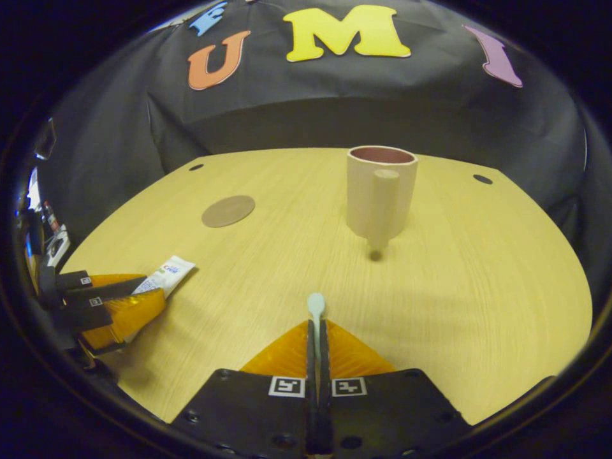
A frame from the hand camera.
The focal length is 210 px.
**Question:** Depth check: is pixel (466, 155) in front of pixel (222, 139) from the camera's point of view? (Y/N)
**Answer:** Y

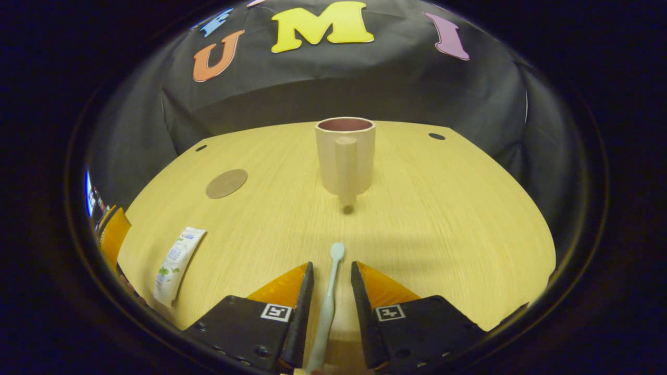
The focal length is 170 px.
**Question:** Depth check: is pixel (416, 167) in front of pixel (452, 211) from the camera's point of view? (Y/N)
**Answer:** N

